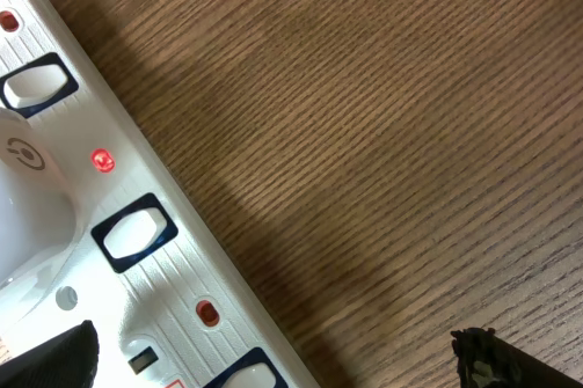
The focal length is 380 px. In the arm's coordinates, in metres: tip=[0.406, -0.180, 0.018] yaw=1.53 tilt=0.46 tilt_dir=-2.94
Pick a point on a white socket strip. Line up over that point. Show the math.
White socket strip: at (162, 294)
Where the gripper would land: (288, 315)
Gap right in the picture: about -0.034 m
Gap up in the picture: about 0.010 m
Picture right, in the arm's axes = (cos(yaw), sin(yaw)) = (cos(1.53), sin(1.53)) = (0.041, 0.999)
Picture up, in the arm's axes = (-sin(yaw), cos(yaw)) = (-0.999, 0.041)
Move = gap right * picture right + gap up * picture up = -0.034 * (0.041, 0.999) + 0.010 * (-0.999, 0.041) = (-0.011, -0.034) m
Target = tip + move = (0.406, -0.180) + (-0.011, -0.034) = (0.395, -0.214) m
Distance to move = sqrt((-0.011)^2 + (-0.034)^2) = 0.036 m
Lined up before the move (within 0.02 m)? 0.036 >= 0.02, so no
